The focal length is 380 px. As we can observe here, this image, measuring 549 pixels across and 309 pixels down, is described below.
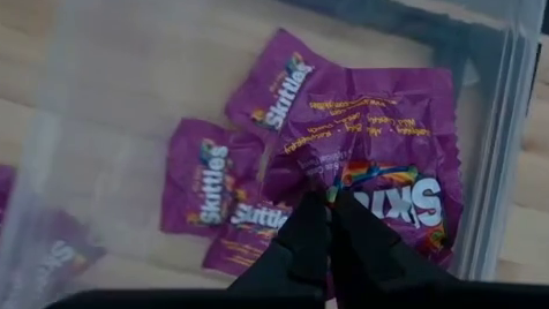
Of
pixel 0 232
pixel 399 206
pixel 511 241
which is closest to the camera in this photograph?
pixel 399 206

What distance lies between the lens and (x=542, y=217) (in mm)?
316

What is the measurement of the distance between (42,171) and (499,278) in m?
0.372

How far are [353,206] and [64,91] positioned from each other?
0.864 feet

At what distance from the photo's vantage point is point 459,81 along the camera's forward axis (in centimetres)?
29.2

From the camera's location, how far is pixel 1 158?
0.906 ft

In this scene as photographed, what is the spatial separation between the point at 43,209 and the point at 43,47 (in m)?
0.119

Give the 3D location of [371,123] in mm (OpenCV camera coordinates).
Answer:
(29, -9, 110)

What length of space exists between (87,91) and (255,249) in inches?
6.72

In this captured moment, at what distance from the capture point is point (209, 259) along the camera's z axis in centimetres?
27.0

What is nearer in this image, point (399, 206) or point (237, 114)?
point (399, 206)

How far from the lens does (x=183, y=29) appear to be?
28.7 centimetres

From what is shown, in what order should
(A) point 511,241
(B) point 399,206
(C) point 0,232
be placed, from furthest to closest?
(A) point 511,241, (C) point 0,232, (B) point 399,206

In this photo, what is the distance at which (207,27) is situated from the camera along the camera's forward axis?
28.8 cm

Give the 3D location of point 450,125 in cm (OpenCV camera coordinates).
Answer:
(5.5, -0.9, 11.5)

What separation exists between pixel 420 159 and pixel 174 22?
235 mm

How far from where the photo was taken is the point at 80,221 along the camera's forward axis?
28.1 cm

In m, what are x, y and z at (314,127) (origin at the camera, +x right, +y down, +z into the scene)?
(0.011, -0.008, 0.107)

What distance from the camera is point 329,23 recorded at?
0.296 m

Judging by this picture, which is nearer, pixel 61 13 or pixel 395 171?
pixel 395 171

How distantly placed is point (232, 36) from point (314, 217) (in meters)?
0.233

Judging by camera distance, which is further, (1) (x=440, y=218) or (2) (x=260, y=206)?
(2) (x=260, y=206)

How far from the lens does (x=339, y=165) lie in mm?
105
